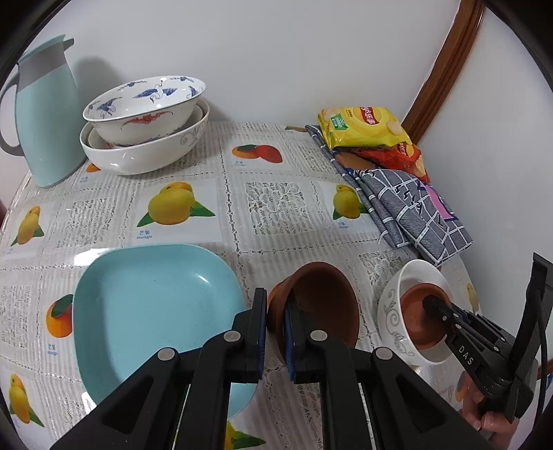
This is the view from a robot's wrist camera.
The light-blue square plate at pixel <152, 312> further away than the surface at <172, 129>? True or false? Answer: False
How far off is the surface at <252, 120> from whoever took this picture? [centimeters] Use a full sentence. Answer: In camera coordinates, the surface at <252, 120> has a depth of 40.0 centimeters.
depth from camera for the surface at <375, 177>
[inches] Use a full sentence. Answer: The camera sees the surface at <375, 177> at a depth of 11.6 inches.
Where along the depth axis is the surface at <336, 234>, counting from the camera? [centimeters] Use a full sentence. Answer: From the viewpoint of this photo, the surface at <336, 234> is 27.1 centimeters away.
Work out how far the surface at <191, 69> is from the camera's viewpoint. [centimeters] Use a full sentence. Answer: Relative to the camera, the surface at <191, 69> sits at a depth of 26.5 centimeters.
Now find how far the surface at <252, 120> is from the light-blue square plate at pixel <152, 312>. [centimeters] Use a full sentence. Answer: Between the light-blue square plate at pixel <152, 312> and the surface at <252, 120>, the distance is 40.6 centimeters.
